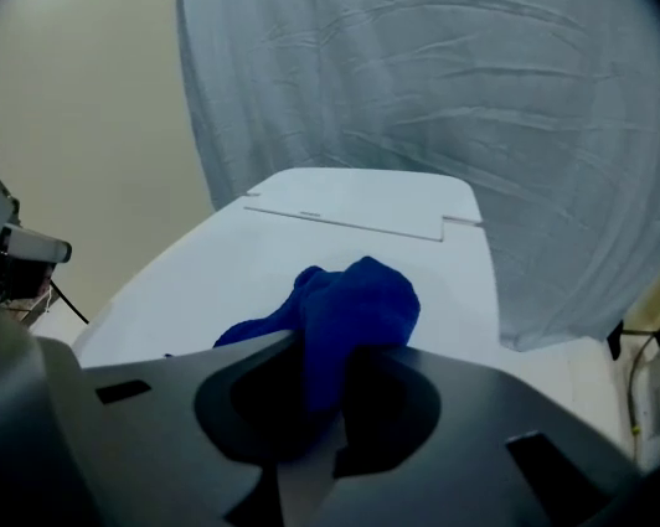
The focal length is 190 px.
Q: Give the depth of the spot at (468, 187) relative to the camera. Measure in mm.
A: Its depth is about 254 mm.
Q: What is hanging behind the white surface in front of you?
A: A wrinkled grey sheet hangs behind the white surface.
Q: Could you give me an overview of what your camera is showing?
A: Your gripper is in the foreground with a bunched blue cloth between its jaws, above a smooth white surface. A wrinkled grey sheet hangs behind the surface, next to a plain beige area. Part of some dark and light equipment shows at the left edge.
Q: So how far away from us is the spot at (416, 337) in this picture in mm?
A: It's 128 mm away.
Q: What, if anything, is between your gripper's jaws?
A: A bunched blue cloth.
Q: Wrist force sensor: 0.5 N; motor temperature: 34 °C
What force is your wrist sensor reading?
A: 0.5 N.
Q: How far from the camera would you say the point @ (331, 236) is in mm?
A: Around 215 mm.
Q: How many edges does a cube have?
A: A cube has twelve edges.
